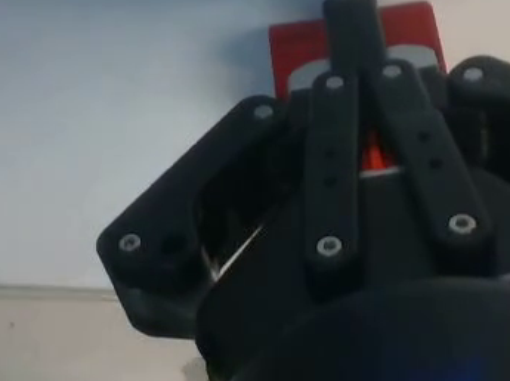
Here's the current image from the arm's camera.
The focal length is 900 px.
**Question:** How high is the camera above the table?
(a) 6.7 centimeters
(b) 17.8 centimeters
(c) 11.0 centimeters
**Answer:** (b)

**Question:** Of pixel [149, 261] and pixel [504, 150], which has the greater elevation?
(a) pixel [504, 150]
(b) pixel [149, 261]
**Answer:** (b)

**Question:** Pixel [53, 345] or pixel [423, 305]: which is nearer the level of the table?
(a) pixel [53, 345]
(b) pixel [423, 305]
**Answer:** (a)

